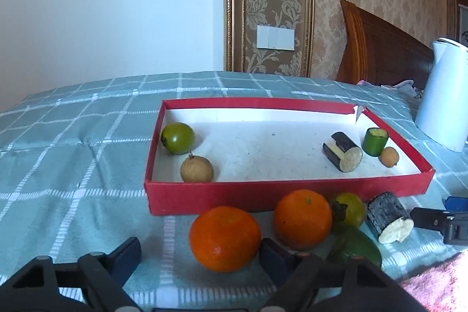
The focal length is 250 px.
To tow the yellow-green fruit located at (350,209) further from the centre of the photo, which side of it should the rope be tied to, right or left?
right
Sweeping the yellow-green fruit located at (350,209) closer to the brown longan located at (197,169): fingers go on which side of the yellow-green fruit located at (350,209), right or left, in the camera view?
right
